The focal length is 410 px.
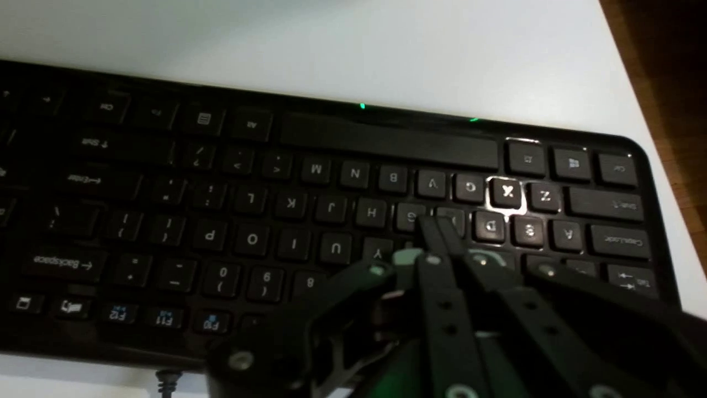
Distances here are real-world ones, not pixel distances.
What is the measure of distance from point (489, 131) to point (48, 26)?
256mm

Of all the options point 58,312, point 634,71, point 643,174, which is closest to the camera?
point 58,312

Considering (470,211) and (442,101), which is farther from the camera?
(442,101)

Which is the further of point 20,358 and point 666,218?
point 666,218

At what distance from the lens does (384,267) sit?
0.403 ft

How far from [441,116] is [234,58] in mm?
123

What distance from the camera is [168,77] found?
0.749 ft

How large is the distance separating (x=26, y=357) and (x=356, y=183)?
167mm

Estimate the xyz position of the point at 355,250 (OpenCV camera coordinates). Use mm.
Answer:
(0, 23, 189)

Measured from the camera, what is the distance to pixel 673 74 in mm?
1145

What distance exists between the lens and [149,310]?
0.172 meters

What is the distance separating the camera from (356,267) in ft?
0.399

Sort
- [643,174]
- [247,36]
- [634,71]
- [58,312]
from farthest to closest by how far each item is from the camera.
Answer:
[634,71], [247,36], [643,174], [58,312]

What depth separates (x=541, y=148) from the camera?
0.694 feet

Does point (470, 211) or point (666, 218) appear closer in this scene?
point (470, 211)

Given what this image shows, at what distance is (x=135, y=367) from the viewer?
6.81 inches

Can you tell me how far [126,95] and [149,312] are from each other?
0.113 meters

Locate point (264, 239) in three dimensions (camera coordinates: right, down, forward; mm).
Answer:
(-42, 18, 186)

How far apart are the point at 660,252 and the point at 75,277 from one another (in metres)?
0.270

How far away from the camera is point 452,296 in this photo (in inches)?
3.98

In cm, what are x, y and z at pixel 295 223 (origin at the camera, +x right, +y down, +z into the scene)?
(-2.9, 1.1, 19.2)

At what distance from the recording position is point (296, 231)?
188 millimetres

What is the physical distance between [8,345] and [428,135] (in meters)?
0.209
